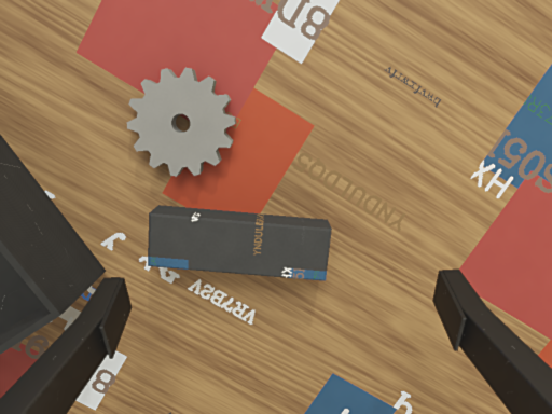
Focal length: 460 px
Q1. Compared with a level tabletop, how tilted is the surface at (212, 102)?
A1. 0 degrees

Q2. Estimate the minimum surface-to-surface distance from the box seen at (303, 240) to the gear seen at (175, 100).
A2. 0.5 inches

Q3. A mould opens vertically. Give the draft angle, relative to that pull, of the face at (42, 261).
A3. 0 degrees

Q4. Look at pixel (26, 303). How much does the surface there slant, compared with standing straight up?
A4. 90 degrees

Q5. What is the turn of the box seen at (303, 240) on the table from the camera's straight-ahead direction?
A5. 84 degrees

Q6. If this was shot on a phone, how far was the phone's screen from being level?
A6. 12 degrees

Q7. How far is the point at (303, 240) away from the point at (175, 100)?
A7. 2.6 inches

